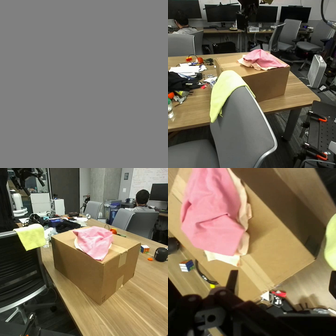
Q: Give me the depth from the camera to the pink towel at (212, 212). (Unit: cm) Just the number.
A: 42.2
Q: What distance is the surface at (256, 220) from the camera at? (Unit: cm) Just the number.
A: 46.8
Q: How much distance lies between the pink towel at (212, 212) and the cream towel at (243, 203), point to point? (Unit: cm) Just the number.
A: 8.5
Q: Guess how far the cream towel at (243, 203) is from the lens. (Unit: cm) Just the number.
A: 44.3
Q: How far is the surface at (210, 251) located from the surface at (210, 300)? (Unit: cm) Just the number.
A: 42.5
